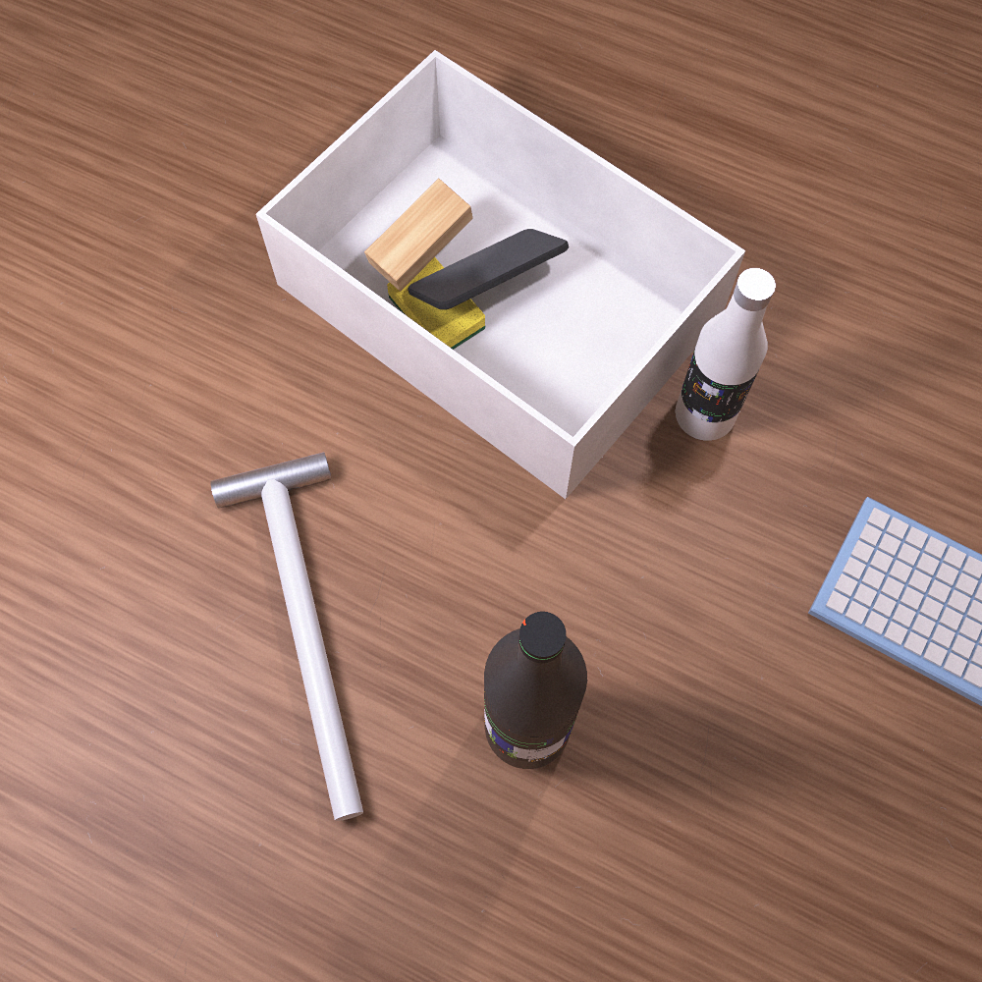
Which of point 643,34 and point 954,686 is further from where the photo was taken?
point 643,34

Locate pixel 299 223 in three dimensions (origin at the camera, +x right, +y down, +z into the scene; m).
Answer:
(-0.191, -0.266, 1.129)

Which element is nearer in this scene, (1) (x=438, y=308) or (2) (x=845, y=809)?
(2) (x=845, y=809)

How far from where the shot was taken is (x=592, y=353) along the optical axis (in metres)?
1.147

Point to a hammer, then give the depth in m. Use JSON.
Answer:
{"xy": [301, 612], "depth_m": 1.018}

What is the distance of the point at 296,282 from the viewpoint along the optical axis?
113.8 centimetres

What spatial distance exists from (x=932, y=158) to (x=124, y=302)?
0.883 metres

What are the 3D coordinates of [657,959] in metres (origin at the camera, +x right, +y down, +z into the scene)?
(0.137, 0.385, 0.931)

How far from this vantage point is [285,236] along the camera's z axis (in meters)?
1.062

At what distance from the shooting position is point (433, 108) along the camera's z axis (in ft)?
3.953

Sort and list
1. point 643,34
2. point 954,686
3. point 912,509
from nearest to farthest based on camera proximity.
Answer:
1. point 954,686
2. point 912,509
3. point 643,34

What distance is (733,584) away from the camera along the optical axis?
1.056 meters

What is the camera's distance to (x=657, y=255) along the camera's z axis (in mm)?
1146

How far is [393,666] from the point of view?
102.5 cm

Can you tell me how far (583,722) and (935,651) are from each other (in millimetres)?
321

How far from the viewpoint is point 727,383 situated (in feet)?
3.296

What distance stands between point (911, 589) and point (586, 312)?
16.38 inches

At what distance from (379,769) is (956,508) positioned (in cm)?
59.6
